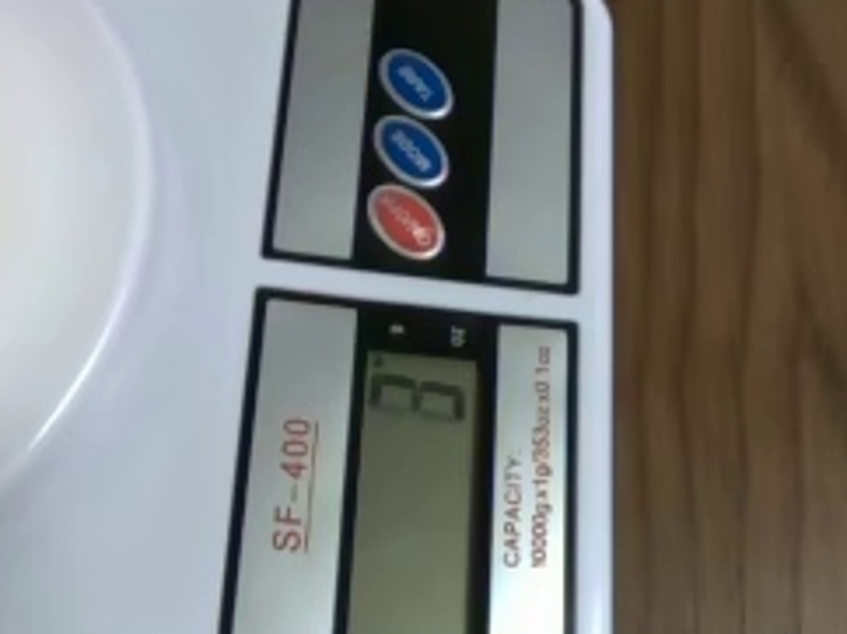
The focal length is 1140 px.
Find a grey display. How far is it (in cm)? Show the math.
Position in the image: (418, 387)
Opposite edges: (357, 503), (469, 508)
Apparent size = sqrt((469 - 357)^2 + (508 - 503)^2) = 112 px
Real size: about 1.8 cm
Distance = focal length * real size / apparent size = 1140 * 1.8 / 112 = 18.3 cm
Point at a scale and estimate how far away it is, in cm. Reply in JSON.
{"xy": [187, 499], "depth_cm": 17.9}
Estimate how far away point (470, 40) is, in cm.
21.7
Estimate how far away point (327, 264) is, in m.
0.197
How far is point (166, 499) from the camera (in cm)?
17.8
